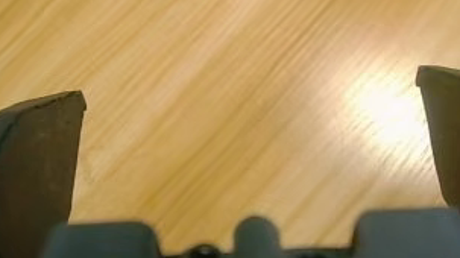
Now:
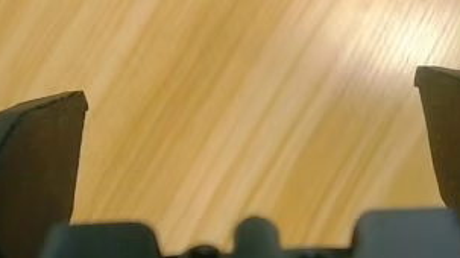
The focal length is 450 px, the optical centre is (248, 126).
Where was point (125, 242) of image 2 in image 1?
on the gripper
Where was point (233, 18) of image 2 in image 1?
[282, 101]
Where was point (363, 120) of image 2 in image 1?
hidden
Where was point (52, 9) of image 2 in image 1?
[87, 48]
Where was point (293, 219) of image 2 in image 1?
out of view
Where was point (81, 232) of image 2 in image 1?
on the gripper
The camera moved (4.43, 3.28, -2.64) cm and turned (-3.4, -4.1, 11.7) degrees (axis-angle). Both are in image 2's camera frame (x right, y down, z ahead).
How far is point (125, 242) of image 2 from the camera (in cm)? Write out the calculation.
Match in image 1: it moves with the camera, so can't triangulate
Depth by eye ≈ 5.6 cm
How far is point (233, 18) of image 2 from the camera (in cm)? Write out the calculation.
Match in image 1: (282, 101)
Lens distortion: small
Without the rotation = (282, 101) rotated by (3.4, 4.1, -11.7) degrees = (306, 64)
Shift in x = 306 - 233 = 73 px
Pixels from centre = 306 - 248 = 58 px
Depth = (focal length × move right - pixels from centre × move ahead) / shift = (450 × 4.43 - 58 × (-2.64)) / 73 = (1993.5 - (-153.12)) / 73 = 2146.62 / 73 = 29.4 cm
